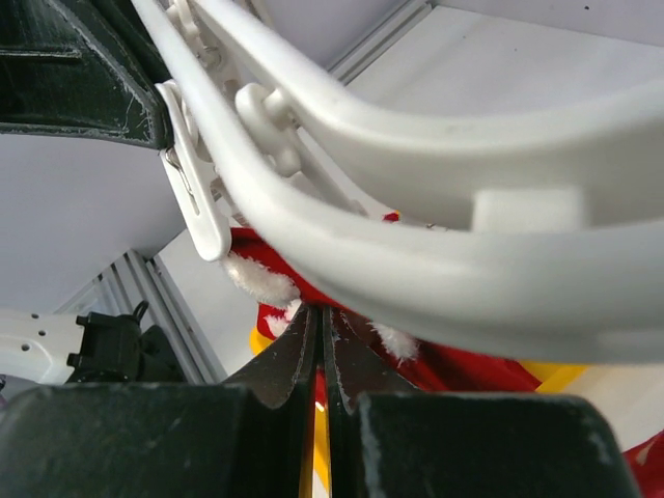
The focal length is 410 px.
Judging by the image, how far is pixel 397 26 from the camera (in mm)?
752

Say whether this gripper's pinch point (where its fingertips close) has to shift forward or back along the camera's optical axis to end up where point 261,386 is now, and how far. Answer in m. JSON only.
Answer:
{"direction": "back", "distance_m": 0.076}

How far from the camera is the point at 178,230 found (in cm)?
78.7

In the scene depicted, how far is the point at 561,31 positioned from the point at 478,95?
0.161 meters

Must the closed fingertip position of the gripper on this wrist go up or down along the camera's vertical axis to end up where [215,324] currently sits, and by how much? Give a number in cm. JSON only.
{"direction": "down", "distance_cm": 8.1}

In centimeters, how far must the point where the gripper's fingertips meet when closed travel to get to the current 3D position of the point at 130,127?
8.6

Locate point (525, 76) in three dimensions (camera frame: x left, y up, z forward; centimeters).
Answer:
(-28.4, 25.8, 59.0)

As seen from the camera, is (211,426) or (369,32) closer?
(211,426)

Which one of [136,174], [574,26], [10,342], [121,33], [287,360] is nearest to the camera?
[287,360]

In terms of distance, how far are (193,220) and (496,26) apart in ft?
2.410

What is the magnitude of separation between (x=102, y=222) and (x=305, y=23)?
49.7cm

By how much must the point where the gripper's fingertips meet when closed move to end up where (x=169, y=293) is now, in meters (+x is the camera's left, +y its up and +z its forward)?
(0.260, -0.046, 0.509)

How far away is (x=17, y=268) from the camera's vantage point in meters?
0.658

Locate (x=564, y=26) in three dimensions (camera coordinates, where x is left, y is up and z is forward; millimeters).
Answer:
(-351, 341, 605)

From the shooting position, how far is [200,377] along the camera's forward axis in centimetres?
54.2

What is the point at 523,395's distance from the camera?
0.034 m

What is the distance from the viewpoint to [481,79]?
2.040 ft

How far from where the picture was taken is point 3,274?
65.0 centimetres

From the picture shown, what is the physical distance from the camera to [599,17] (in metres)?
0.557

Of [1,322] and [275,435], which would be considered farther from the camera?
[1,322]

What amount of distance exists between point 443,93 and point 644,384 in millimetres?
476

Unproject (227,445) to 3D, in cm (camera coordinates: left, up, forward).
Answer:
(0.8, -1.5, 3.1)

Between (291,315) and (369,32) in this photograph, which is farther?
(369,32)

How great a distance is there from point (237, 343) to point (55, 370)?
20.4 cm

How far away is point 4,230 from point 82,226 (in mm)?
104

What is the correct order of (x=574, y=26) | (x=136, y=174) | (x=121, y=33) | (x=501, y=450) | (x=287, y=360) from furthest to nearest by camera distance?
1. (x=136, y=174)
2. (x=574, y=26)
3. (x=121, y=33)
4. (x=287, y=360)
5. (x=501, y=450)

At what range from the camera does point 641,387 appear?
1.132 ft
